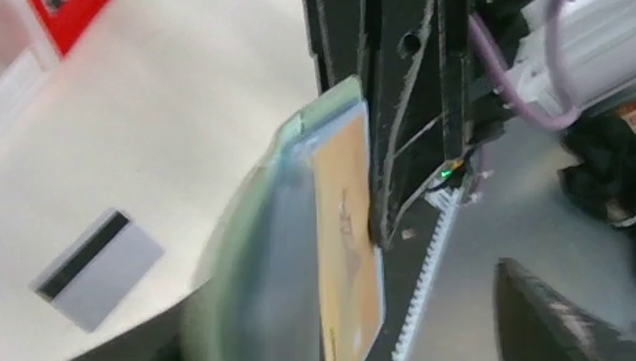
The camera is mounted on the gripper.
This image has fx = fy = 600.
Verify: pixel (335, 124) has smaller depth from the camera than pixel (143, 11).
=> yep
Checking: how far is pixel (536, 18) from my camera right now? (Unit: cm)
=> About 38.0 cm from the camera.
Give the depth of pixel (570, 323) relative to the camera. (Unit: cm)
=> Pixel (570, 323) sits about 9.5 cm away.
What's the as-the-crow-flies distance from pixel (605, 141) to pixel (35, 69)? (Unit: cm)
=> Close to 75.3 cm.
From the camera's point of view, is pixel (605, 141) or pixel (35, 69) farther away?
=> Pixel (605, 141) is further.
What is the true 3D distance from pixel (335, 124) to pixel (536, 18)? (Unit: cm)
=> Close to 25.8 cm.
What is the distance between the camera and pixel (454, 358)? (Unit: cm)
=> About 61.2 cm from the camera.
